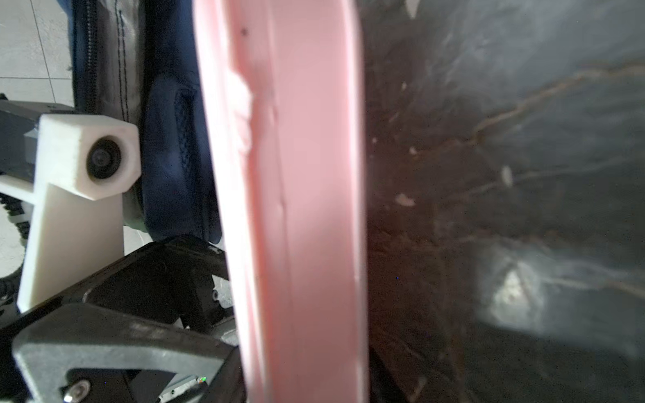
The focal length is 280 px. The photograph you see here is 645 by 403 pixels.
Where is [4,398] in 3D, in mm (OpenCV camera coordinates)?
(-116, 67, 92)

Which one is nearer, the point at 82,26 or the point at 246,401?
the point at 246,401

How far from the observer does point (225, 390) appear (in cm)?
7.0

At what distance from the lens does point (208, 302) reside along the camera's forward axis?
15.5 cm

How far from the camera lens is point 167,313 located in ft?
0.485

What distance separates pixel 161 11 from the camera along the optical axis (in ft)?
0.453

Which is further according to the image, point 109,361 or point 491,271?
point 109,361

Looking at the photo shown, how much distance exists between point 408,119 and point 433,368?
0.068m

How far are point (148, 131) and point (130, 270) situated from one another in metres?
0.072

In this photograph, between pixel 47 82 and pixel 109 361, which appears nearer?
pixel 109 361

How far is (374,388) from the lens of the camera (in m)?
0.074

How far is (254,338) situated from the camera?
0.061 metres

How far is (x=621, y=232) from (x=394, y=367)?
0.244 ft

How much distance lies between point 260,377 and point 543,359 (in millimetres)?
61

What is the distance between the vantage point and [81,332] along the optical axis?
0.093m

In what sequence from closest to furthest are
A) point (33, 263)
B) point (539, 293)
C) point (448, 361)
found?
point (539, 293) < point (448, 361) < point (33, 263)

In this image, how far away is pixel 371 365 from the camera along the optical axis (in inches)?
3.19

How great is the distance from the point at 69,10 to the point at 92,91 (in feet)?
0.114

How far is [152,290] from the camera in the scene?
0.139 m

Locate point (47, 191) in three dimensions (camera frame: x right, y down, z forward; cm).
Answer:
(-10.5, -0.4, 9.8)

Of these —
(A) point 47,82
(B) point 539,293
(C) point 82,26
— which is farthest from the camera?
(A) point 47,82

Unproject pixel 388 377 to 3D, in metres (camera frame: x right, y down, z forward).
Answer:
(0.018, 0.045, 0.077)

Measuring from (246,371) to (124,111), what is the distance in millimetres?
149
